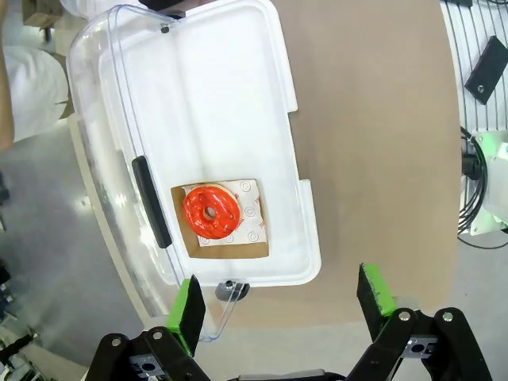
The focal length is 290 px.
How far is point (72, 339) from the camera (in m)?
1.964
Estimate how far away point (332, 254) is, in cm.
46.9
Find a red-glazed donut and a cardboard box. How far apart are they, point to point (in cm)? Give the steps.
Red-glazed donut: pixel (210, 208), depth ≈ 43.1 cm
Cardboard box: pixel (248, 250), depth ≈ 45.4 cm
Difference in the image plane ≈ 8.8 cm
Depth difference = 45.4 - 43.1 = 2.3 cm
Straight-line distance = √(difference in the image plane² + depth difference²) = √(8.8² + 2.3²) = 9.1 cm
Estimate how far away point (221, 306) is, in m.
0.508
